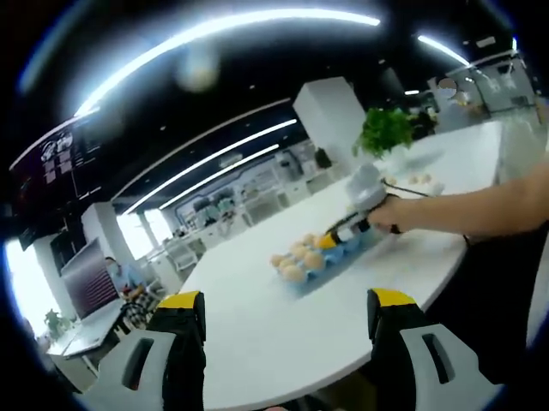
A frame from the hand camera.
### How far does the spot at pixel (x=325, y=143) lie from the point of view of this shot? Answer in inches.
147.2 inches

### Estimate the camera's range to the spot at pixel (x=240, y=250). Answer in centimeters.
84.7 centimeters

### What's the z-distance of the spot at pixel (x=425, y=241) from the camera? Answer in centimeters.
27.2 centimeters

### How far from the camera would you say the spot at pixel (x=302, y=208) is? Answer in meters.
1.069 meters

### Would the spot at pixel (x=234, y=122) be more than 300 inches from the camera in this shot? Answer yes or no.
no

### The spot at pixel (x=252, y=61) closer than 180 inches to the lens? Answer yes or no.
yes

